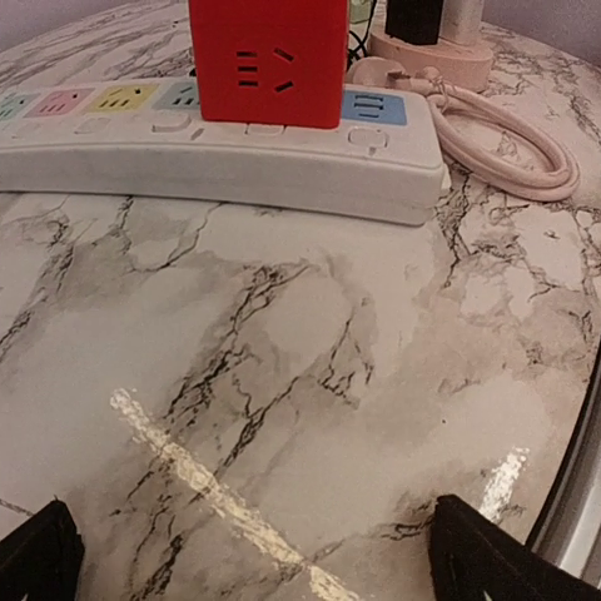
> In terms of horizontal position, is the white power strip @ (x=120, y=137) to the right of the gripper? True or false?
false
> To get to the white power strip @ (x=120, y=137) in this view, which way must the red cube adapter @ (x=271, y=56) slide, left or right?
left
> gripper needs to back off from the red cube adapter @ (x=271, y=56) — up or down in the frame?
down
> If the camera-carrying gripper advances 20 cm, do the fingertips stop short of the point even with the white power strip @ (x=120, y=137)? True or false?
false
